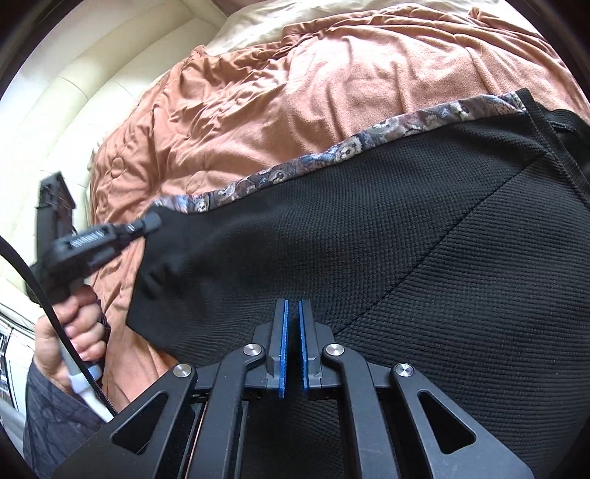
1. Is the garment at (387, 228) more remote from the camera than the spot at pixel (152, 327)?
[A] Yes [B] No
B
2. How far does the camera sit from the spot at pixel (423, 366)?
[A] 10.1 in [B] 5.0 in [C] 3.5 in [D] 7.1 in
C
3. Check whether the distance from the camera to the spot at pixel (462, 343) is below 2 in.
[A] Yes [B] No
B
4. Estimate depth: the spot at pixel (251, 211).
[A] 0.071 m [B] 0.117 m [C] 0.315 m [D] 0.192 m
D
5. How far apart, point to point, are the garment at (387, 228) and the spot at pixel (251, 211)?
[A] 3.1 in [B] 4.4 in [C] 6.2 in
B
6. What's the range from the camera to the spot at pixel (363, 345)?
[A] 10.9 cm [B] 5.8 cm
A
